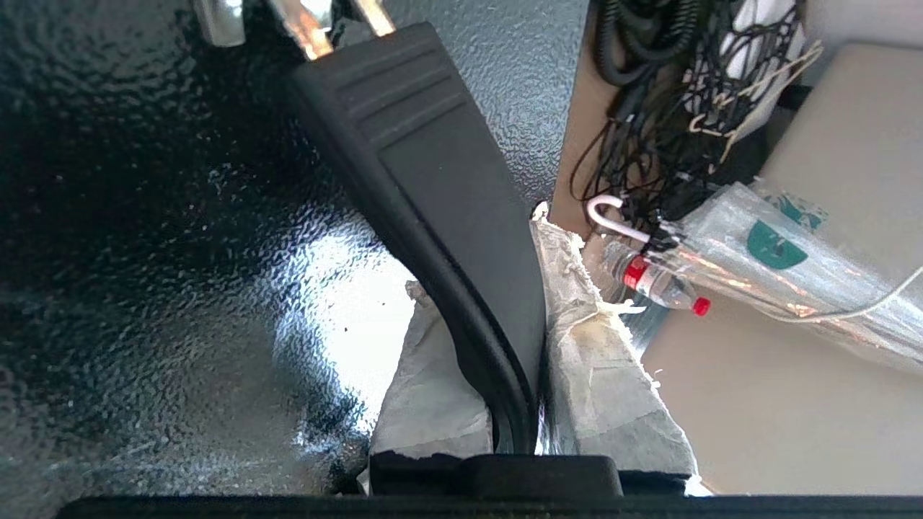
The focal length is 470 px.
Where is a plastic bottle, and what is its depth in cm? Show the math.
Position in the image: (655, 283)
Edges: (620, 262), (705, 313)
Size in the image = √((705 − 620)² + (313 − 262)²) = 99 px
Actual size ≈ 16.8 cm
Depth = focal length × actual size / size in the image = 470 × 16.8 / 99 = 79.8 cm
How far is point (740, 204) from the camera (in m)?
0.69
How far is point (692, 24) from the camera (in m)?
0.66
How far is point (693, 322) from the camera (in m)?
0.89
